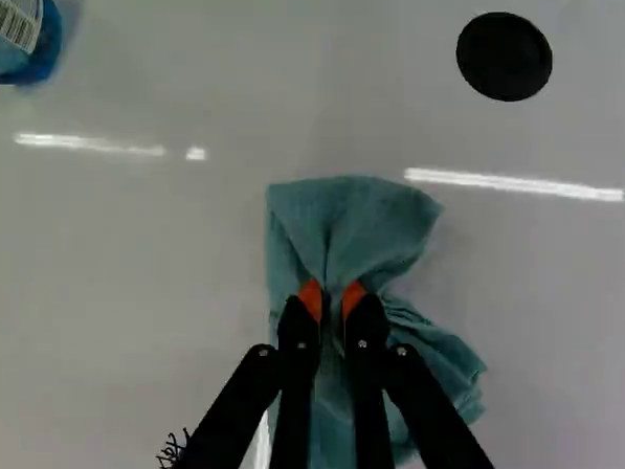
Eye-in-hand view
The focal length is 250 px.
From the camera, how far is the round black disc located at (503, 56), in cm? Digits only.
21.9
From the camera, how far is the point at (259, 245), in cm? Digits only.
21.9
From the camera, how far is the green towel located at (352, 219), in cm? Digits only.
17.7
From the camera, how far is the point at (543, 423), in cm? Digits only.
18.2
